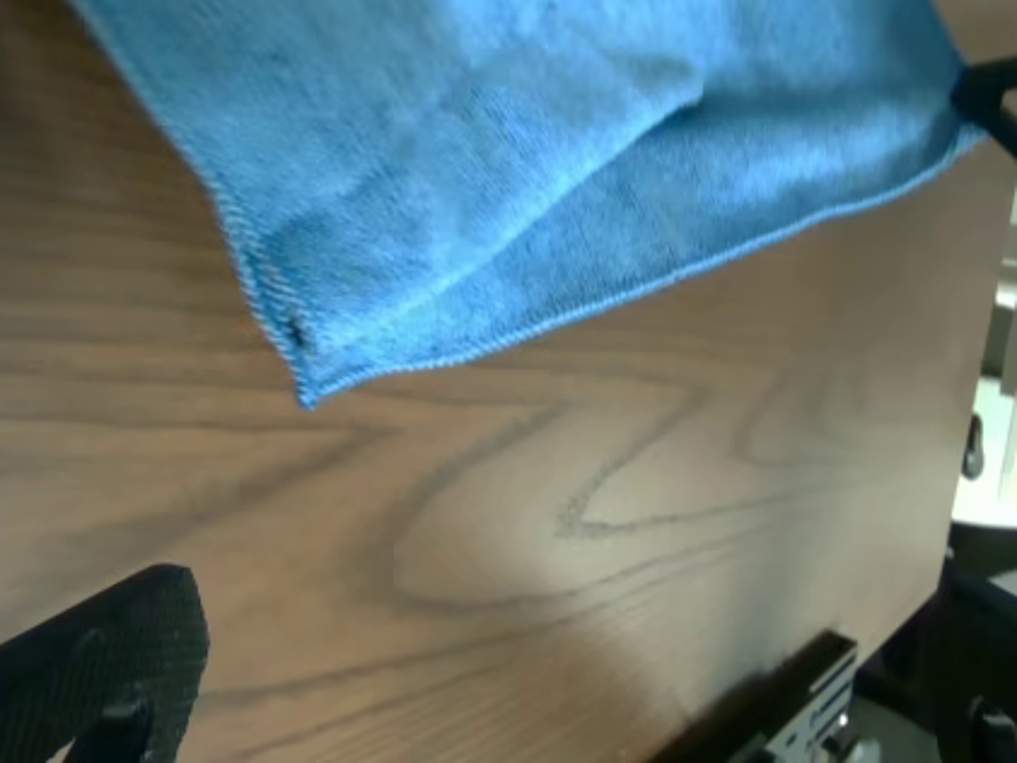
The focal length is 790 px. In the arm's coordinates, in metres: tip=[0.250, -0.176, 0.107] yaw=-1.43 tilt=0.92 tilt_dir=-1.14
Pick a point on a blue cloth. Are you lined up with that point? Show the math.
Blue cloth: pixel (513, 100)
Where the gripper would land if it went straight down: (113, 402)
Gap right in the picture: about 0.107 m
Gap up in the picture: about 0.069 m
Picture right, in the arm's axes = (cos(yaw), sin(yaw)) = (cos(-1.43), sin(-1.43)) = (0.140, -0.990)
Picture up, in the arm's axes = (-sin(yaw), cos(yaw)) = (0.990, 0.140)
Move = gap right * picture right + gap up * picture up = 0.107 * (0.140, -0.990) + 0.069 * (0.990, 0.140) = (0.083, -0.096) m
Target = tip + move = (0.250, -0.176) + (0.083, -0.096) = (0.333, -0.272) m
Length of the move = sqrt(0.083^2 + (-0.096)^2) = 0.127 m
Lined up (within 0.02 m)? 0.127 >= 0.02, so no
